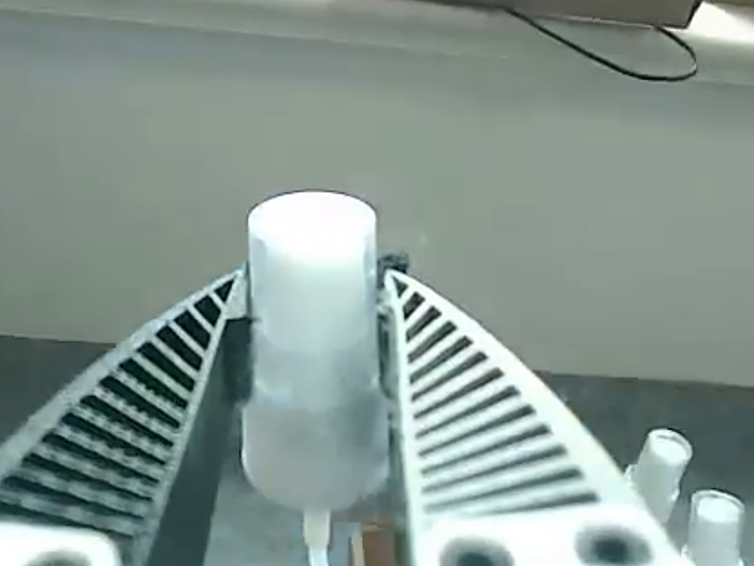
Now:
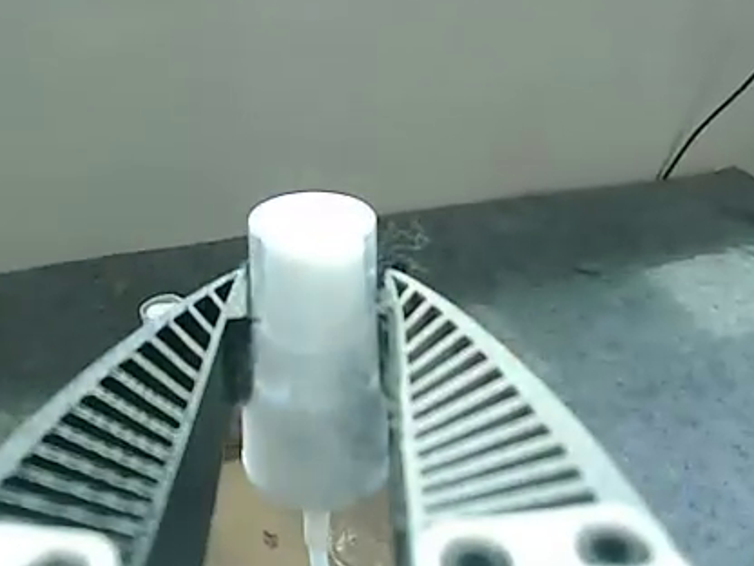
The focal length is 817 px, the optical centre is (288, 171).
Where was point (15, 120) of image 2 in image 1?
hidden
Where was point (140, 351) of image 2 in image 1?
on the gripper
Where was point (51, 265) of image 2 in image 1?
hidden
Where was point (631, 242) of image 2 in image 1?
out of view
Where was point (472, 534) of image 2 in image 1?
on the gripper
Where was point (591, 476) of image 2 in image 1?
on the gripper
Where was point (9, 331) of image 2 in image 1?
hidden
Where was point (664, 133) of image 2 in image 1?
out of view
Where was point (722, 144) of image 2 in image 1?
out of view
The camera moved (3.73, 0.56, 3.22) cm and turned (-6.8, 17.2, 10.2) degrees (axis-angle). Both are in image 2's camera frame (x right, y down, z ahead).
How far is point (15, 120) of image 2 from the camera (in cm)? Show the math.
Same point in image 1: hidden, so can't triangulate
Depth ≈ 48.0 cm
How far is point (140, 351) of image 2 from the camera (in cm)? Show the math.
Same point in image 1: it moves with the camera, so can't triangulate
Depth ≈ 11.4 cm
